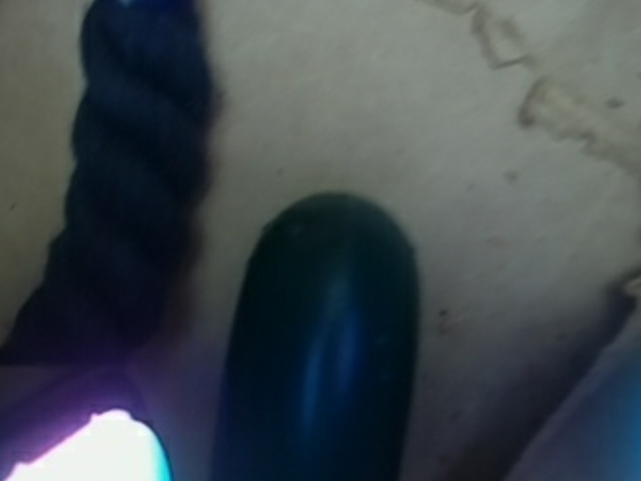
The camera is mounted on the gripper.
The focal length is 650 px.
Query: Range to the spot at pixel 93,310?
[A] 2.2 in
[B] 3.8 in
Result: [B] 3.8 in
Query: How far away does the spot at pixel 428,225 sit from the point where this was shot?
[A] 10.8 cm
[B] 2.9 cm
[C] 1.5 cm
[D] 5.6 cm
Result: [A] 10.8 cm
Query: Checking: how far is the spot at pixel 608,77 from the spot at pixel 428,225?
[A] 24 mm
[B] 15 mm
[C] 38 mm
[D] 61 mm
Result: [C] 38 mm
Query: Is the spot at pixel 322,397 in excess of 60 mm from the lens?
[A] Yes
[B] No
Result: [A] Yes
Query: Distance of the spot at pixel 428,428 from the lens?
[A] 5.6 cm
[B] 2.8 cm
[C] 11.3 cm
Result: [C] 11.3 cm
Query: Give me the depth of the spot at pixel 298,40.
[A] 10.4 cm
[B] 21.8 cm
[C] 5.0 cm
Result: [A] 10.4 cm
